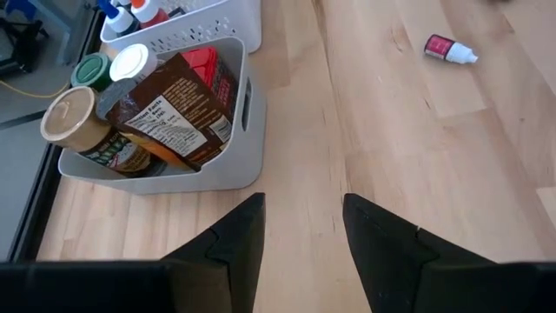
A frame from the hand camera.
A crop window is centered on the small red-labelled bottle at (443, 48). To re-center it on the brown packet at (170, 111), which way should it slide, left or right?
(A) left (B) right
=> (A)
If the camera turned away from the brown packet at (170, 111) by mistake, from which edge of the view would the brown packet at (170, 111) leave, right or left?
(A) right (B) left
=> (B)
If the small red-labelled bottle at (443, 48) gets towed away from the middle of the image, which side goes first, left or right?
(A) right (B) left
=> (A)
